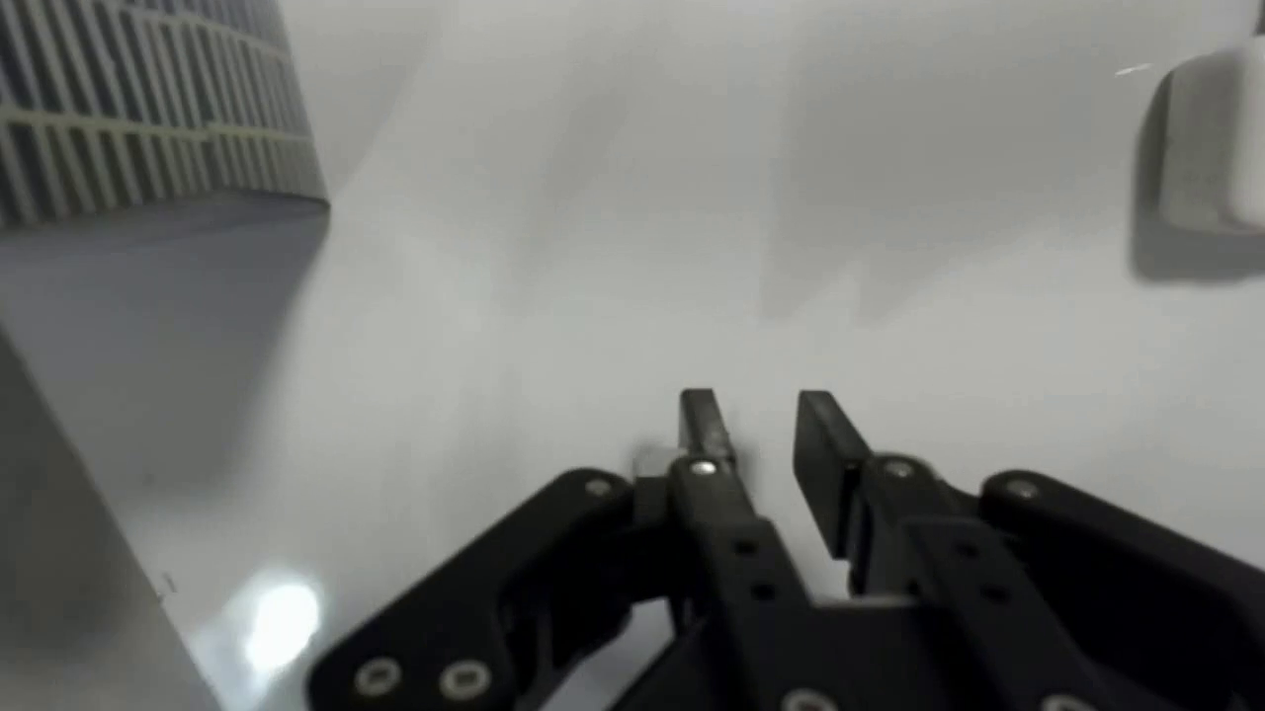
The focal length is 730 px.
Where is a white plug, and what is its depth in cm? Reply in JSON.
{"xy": [1214, 146], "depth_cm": 17.2}
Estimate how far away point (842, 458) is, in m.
0.138
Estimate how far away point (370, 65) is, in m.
0.196
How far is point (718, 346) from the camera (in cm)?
21.2
